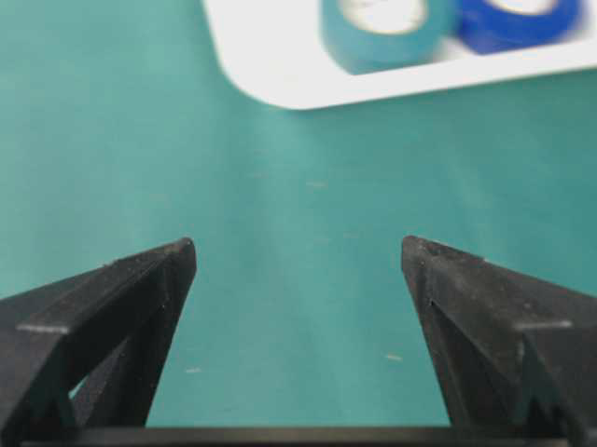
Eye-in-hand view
Compute the depth of the spot at x=354, y=169 in camera coordinates. roughly 0.293 meters
From the viewpoint of this shot, is the spot at x=75, y=170 under 0.6 meters away? yes
camera to the spot at x=334, y=289 distance pls roughly 0.267 meters
What depth would a depth sensor at the camera report for the spot at x=175, y=144? roughly 0.295 meters
How far off is the spot at x=175, y=144 from the spot at x=234, y=79? roughly 0.048 meters
